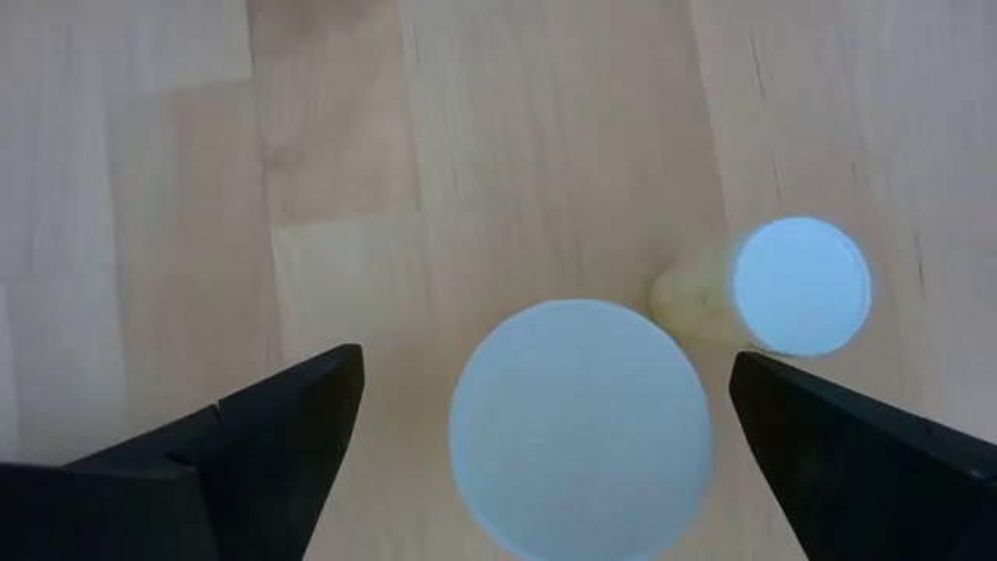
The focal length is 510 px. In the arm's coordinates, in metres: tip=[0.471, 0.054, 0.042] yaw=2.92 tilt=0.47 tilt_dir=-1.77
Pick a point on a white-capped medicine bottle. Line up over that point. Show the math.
White-capped medicine bottle: at (580, 429)
Going straight down, the gripper lands at: (549, 372)
Offset right in the picture ≈ 0.004 m
Offset up in the picture ≈ -0.007 m
Picture right, in the arm's axes = (cos(yaw), sin(yaw)) = (cos(2.92), sin(2.92)) = (-0.976, 0.220)
Picture up, in the arm's axes = (-sin(yaw), cos(yaw)) = (-0.220, -0.976)
Move = offset right × picture right + offset up × picture up = 0.004 × (-0.976, 0.220) + (-0.007) × (-0.220, -0.976) = (-0.002, 0.008) m
Goal = tip + move = (0.471, 0.054) + (-0.002, 0.008) = (0.469, 0.062) m
Length of the move = √((-0.002)² + 0.008²) = 0.008 m
Lined up to begin with (within 0.02 m)? 0.008 < 0.02, so yes
